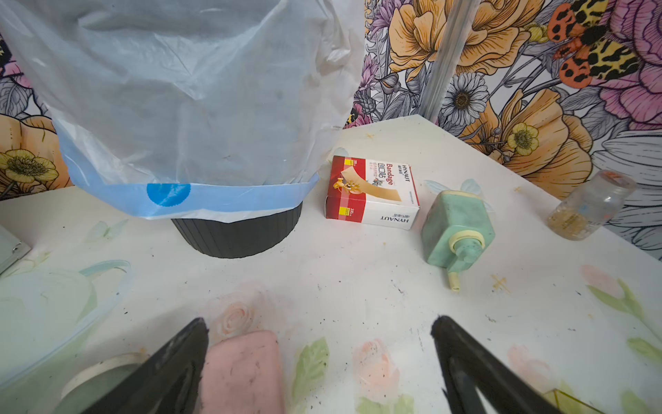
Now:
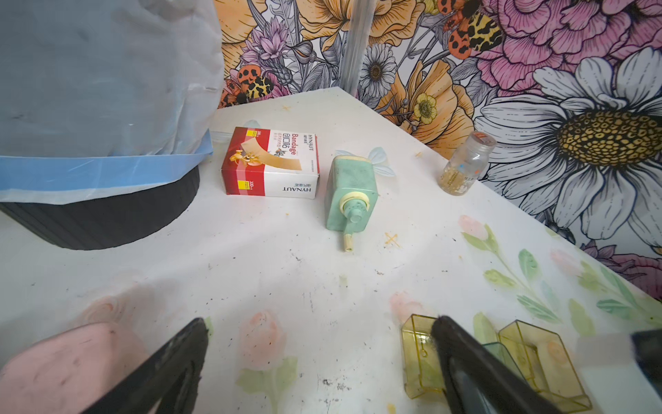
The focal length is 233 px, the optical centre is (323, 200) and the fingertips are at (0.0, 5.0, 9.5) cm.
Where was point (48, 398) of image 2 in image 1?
[243, 392]
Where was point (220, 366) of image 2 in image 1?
[339, 389]
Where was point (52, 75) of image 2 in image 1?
[253, 125]
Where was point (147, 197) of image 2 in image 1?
[274, 219]
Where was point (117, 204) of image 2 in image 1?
[256, 224]
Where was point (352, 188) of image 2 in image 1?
[466, 226]
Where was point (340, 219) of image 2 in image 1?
[445, 255]
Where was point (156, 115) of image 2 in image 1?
[299, 151]
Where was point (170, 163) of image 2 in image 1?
[297, 190]
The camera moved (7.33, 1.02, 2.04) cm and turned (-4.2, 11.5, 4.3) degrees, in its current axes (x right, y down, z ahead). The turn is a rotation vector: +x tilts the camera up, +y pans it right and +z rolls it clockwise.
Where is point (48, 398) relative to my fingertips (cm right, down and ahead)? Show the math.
In image 1: (243, 392)
Lens distortion: small
Corrected for the turn = (243, 392) rotated by (4.2, -11.5, -4.3) degrees = (208, 387)
Disparity in x = 208 - 48 = 160 px
Pixels from centre = 208 - 323 = -115 px
Depth = (focal length · move right - pixels from centre · move ahead) / disparity = (233 · 7.33 - (-115) · 2.04) / 160 = (1707.89 - (-234.6)) / 160 = 1942.49 / 160 = 12.1 cm
Right of the camera ≈ -14.3 cm
Down from the camera ≈ 9.7 cm
Offset = (right, down, depth) - fingertips = (-14.3, 9.7, 12.1) - (0.0, 5.0, 9.5) = (-14.3, 4.7, 2.6) cm
Between the fingers? no
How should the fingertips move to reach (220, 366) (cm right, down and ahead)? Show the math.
In image 1: (339, 389)
Lens distortion: small
Corrected for the turn = (339, 389) rotated by (4.2, -11.5, -4.3) degrees = (305, 362)
Disparity in x = 305 - 220 = 85 px
Pixels from centre = 305 - 323 = -18 px
Depth = (focal length · move right - pixels from centre · move ahead) / disparity = (233 · 7.33 - (-18) · 2.04) / 85 = (1707.89 - (-36.72)) / 85 = 1744.61 / 85 = 20.5 cm
Right of the camera ≈ -9.1 cm
Down from the camera ≈ 13.7 cm
Offset = (right, down, depth) - fingertips = (-9.1, 13.7, 20.5) - (0.0, 5.0, 9.5) = (-9.1, 8.7, 11.0) cm
Between the fingers? no
